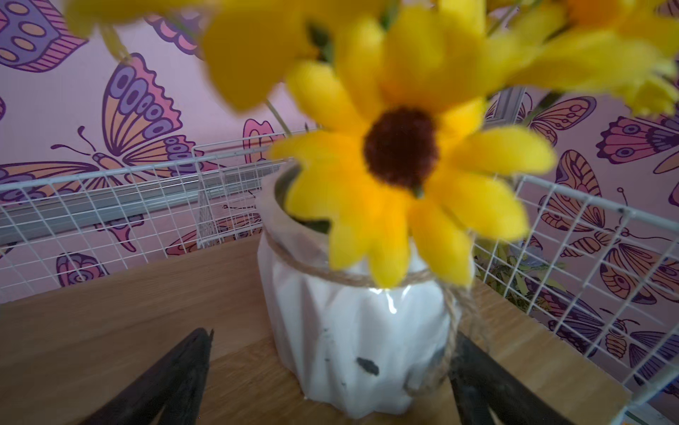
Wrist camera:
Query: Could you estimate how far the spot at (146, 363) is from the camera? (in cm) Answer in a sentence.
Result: The distance between the lens and the spot at (146, 363) is 13.0 cm.
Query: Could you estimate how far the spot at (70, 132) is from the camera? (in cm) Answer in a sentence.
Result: The distance between the lens and the spot at (70, 132) is 28.2 cm.
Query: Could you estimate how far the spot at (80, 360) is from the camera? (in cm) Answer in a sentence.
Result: The distance between the lens and the spot at (80, 360) is 13.0 cm.
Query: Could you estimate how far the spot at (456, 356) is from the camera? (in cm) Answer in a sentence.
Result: The distance between the lens and the spot at (456, 356) is 8.9 cm.
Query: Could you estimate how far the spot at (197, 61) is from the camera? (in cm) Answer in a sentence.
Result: The distance between the lens and the spot at (197, 61) is 30.7 cm.
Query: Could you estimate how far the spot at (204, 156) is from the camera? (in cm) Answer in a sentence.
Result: The distance between the lens and the spot at (204, 156) is 35.1 cm.
